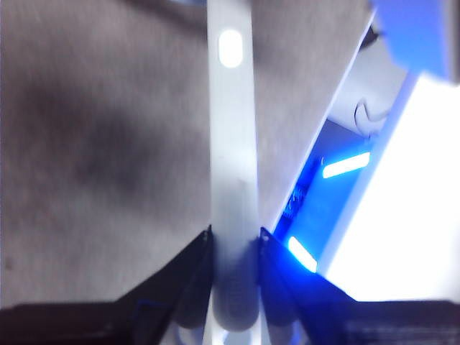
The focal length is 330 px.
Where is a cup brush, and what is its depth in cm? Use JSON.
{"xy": [232, 143], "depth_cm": 11.5}
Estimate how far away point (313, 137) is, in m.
0.242
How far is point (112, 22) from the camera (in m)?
0.233
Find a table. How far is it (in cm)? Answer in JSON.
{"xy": [93, 143], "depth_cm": 22.8}
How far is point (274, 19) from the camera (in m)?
0.244
